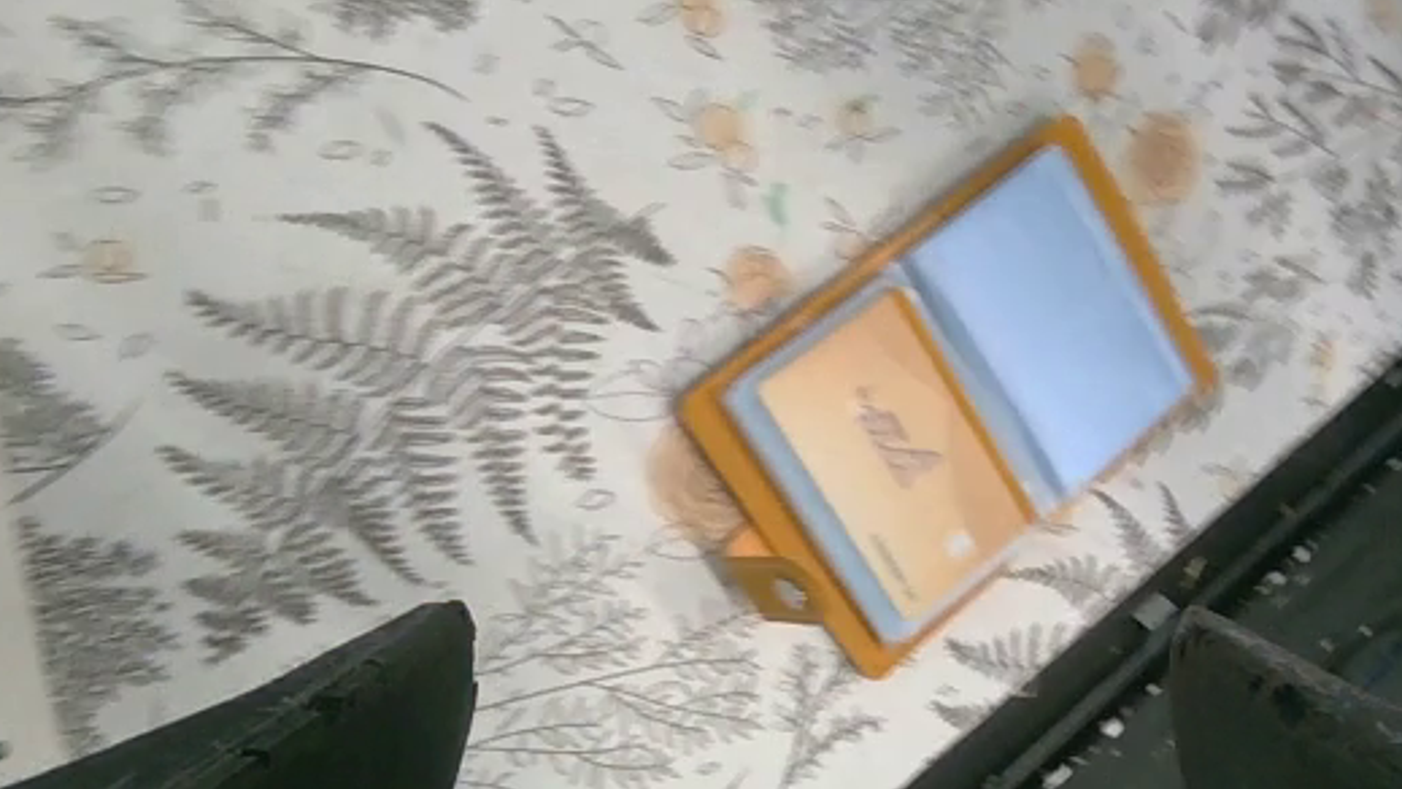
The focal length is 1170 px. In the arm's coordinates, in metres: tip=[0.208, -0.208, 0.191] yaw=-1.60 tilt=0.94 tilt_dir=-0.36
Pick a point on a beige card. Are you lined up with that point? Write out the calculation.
Beige card: pixel (860, 401)
Going straight down, the gripper lands at: (550, 547)
Gap right in the picture: about 0.085 m
Gap up in the picture: about 0.041 m
Picture right, in the arm's axes = (cos(yaw), sin(yaw)) = (cos(-1.60), sin(-1.60)) = (-0.029, -1.000)
Picture up, in the arm's axes = (-sin(yaw), cos(yaw)) = (1.000, -0.029)
Move = gap right * picture right + gap up * picture up = 0.085 * (-0.029, -1.000) + 0.041 * (1.000, -0.029) = (0.039, -0.086) m
Target = tip + move = (0.208, -0.208) + (0.039, -0.086) = (0.247, -0.294) m
Distance to move = sqrt(0.039^2 + (-0.086)^2) = 0.094 m
Lined up (within 0.02 m)? 0.094 >= 0.02, so no
